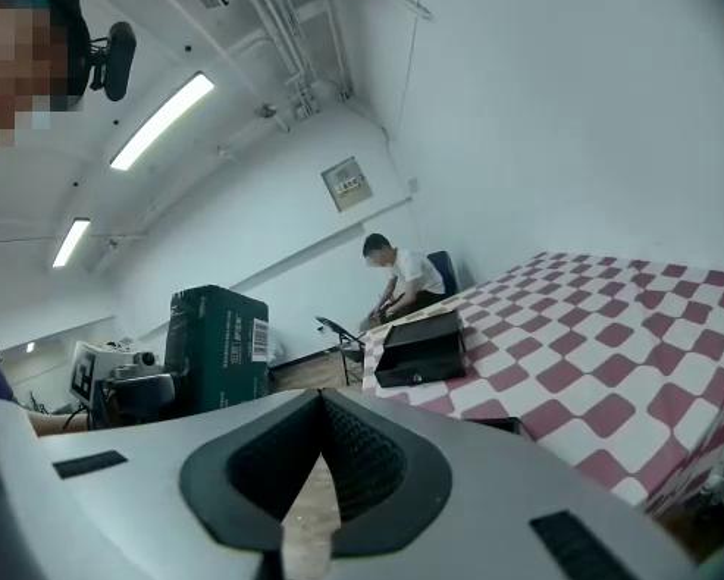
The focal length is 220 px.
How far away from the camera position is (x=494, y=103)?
76.0 cm

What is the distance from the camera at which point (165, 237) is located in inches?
102.90

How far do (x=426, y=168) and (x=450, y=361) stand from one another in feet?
6.290

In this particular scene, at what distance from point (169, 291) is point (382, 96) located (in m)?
4.032

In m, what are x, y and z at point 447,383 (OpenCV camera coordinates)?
(0.215, 0.232, 0.528)

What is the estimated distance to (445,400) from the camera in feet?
1.567

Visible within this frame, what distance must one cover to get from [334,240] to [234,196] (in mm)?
1515

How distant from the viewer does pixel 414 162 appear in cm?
208.1

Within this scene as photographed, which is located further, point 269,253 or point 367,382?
point 269,253

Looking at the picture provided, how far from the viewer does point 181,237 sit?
8.590 ft

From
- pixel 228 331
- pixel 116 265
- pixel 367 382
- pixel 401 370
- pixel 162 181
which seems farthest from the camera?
pixel 116 265

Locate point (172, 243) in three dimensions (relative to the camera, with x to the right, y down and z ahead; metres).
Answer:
(-2.911, -0.723, 2.633)

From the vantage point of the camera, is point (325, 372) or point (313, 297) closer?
point (325, 372)

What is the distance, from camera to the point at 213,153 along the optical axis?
2120 millimetres

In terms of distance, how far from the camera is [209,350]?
14.3 centimetres

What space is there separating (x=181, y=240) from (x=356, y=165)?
2.784m

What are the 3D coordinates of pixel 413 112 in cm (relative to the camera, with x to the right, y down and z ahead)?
(46.0, -139.5, 148.1)

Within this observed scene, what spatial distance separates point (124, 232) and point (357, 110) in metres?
3.994

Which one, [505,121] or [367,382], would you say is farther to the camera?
[505,121]

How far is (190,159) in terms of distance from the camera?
2.095 m

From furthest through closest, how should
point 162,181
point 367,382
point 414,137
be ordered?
point 162,181 > point 414,137 > point 367,382

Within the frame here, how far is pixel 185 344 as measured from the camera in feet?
0.450

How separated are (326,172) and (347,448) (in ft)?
9.392
